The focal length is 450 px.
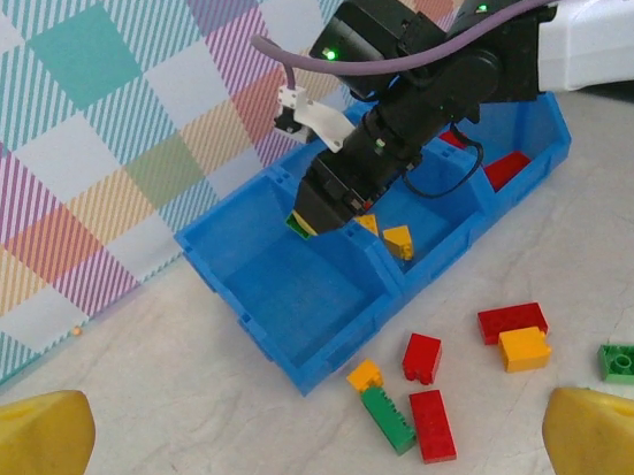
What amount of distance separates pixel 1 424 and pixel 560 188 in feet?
2.13

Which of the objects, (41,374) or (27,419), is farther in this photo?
(41,374)

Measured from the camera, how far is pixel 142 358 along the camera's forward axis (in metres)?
0.59

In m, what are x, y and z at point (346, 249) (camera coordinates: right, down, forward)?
(0.034, 0.013, 0.517)

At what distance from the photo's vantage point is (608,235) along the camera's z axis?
1.760 ft

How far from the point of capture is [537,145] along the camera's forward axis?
60.6cm

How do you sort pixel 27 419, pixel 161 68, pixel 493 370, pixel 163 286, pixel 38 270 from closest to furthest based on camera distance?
pixel 27 419, pixel 493 370, pixel 161 68, pixel 38 270, pixel 163 286

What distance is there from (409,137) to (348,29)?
96 millimetres

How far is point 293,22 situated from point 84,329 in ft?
1.77

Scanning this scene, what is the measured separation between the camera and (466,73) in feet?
0.96

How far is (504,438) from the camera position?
429 mm

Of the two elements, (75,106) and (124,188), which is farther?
(124,188)

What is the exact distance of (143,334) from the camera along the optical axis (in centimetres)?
62.1

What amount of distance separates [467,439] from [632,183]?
394mm

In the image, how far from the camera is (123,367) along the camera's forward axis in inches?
23.36

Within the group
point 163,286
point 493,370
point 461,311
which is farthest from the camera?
point 163,286

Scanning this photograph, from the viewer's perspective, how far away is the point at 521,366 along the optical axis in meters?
0.46

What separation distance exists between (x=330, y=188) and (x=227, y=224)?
22.2 cm

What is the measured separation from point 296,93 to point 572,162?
42.1cm

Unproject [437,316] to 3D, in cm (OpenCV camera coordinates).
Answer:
(14.1, 9.3, 52.6)

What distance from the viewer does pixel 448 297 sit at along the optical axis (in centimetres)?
53.8

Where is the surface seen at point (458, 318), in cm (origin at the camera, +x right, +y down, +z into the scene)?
(16.3, 9.3, 51.9)

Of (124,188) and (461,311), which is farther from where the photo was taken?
(124,188)
